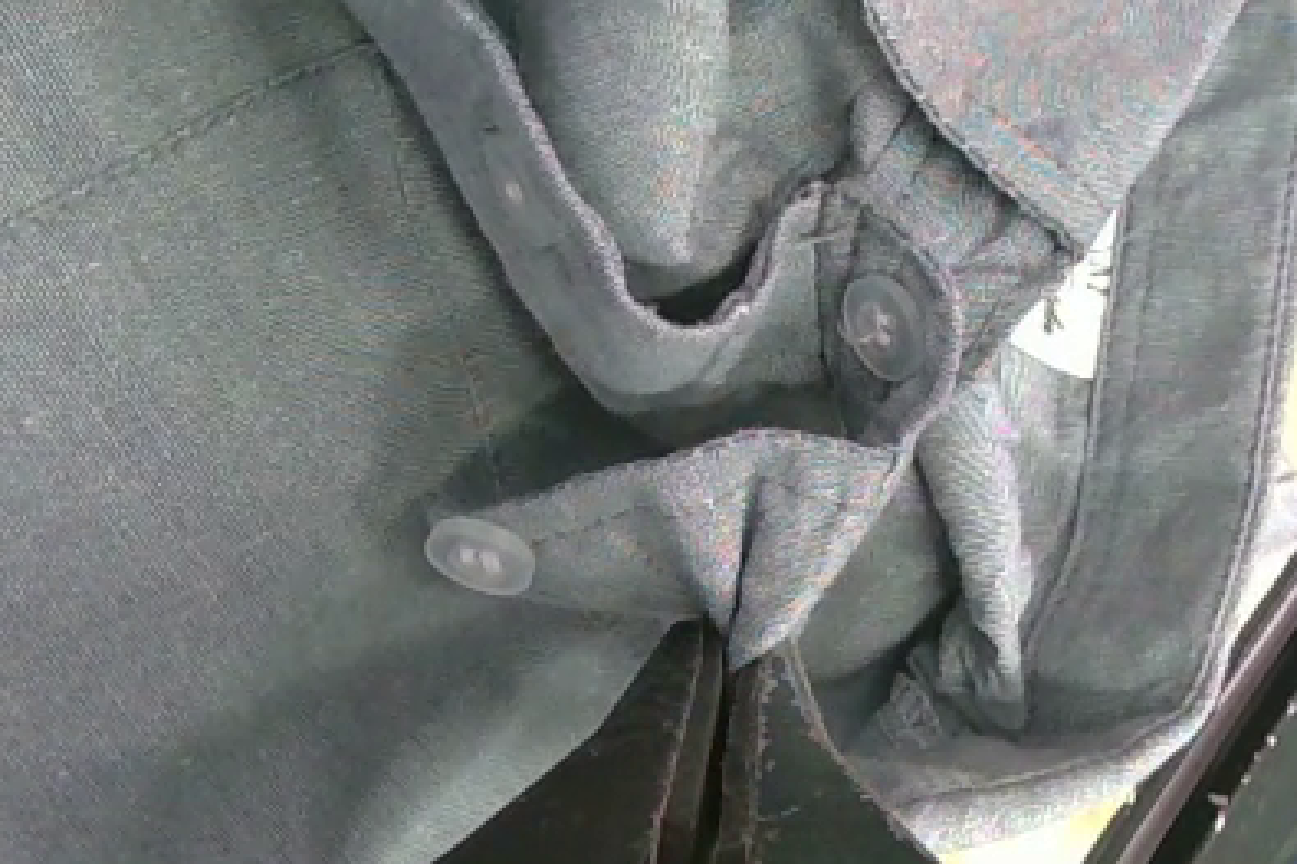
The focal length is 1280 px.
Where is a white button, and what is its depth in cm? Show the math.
Location: (481, 553)
Opposite edges: (431, 536), (531, 578)
Apparent span = √((531 - 431)² + (578 - 536)²) = 108 px
Actual span ≈ 1.2 cm
Depth = focal length × actual span / apparent span = 1280 × 1.2 / 108 = 14.2 cm
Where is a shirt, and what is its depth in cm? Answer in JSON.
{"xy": [60, 303], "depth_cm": 11.8}
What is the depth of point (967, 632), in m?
0.193
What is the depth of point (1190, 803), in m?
0.354
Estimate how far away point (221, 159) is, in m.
0.128
